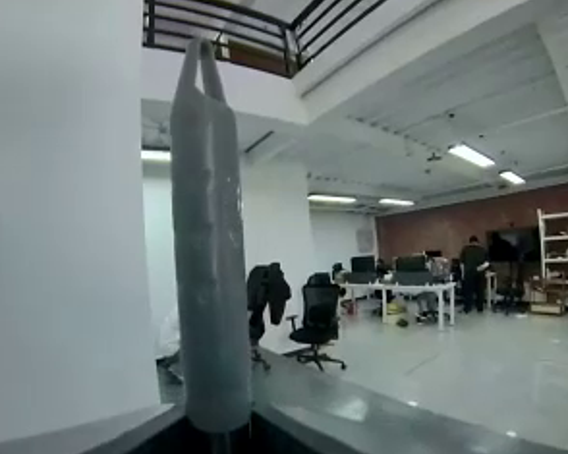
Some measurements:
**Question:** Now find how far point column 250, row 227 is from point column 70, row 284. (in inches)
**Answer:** 127.2

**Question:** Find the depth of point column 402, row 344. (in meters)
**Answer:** 4.140

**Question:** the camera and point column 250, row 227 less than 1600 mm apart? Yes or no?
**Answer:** no

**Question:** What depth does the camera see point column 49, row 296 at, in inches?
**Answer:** 10.7

